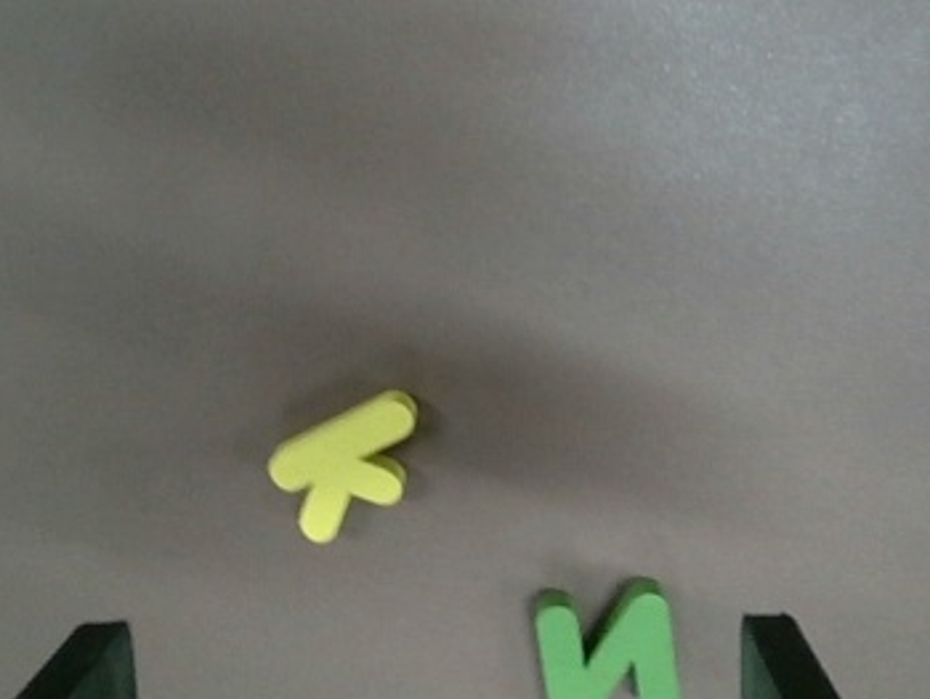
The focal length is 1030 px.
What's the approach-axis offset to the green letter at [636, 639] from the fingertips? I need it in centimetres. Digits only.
5.8
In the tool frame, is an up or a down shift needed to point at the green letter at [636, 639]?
down
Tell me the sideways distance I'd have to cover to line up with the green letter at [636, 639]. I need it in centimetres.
right: 4.0
